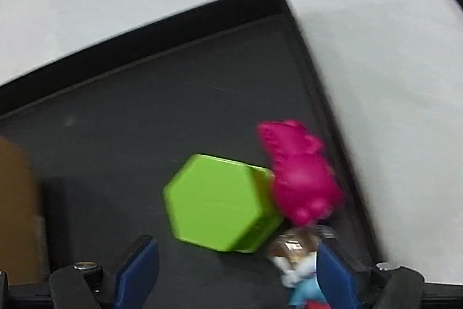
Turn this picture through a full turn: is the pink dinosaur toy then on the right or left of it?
right
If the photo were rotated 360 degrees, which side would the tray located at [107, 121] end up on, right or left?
left
